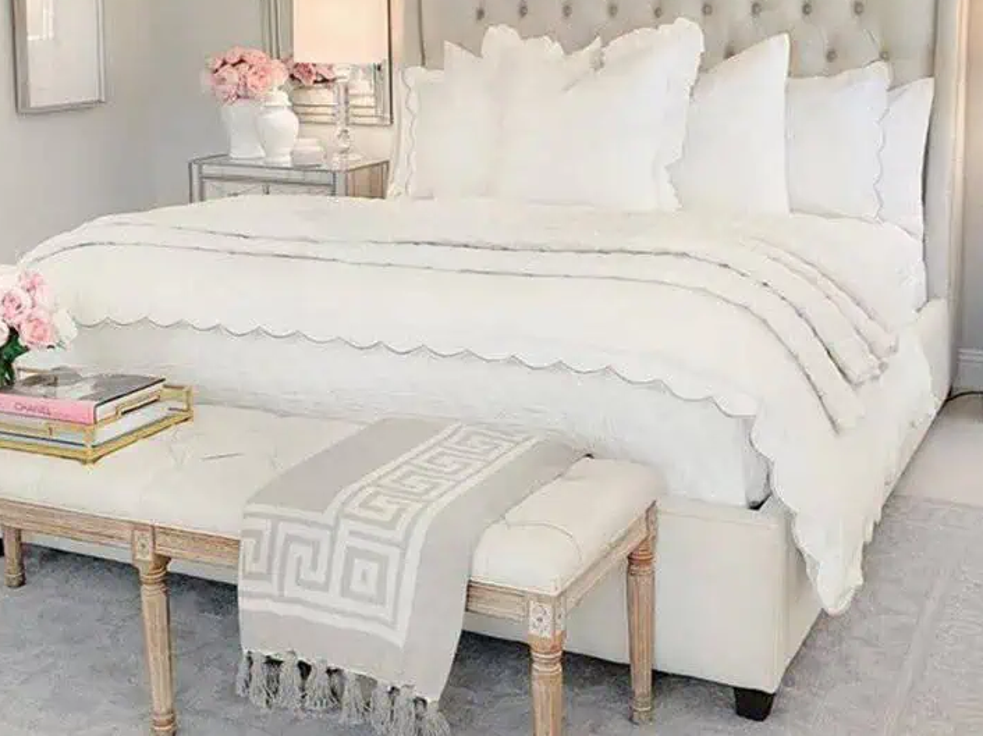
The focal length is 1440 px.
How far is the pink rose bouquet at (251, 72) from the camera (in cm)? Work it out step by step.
Endpoints: (205, 76), (288, 76)
Physical size: about 31.8 cm
Apparent size = 288 - 205 = 83 px
Depth = focal length * physical size / apparent size = 1440 * 31.8 / 83 = 551.7 cm
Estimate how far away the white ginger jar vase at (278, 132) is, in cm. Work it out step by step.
Endpoints: (278, 91), (278, 165)
Physical size: about 28.6 cm
Apparent size = 165 - 91 = 74 px
Depth = focal length * physical size / apparent size = 1440 * 28.6 / 74 = 556.5 cm
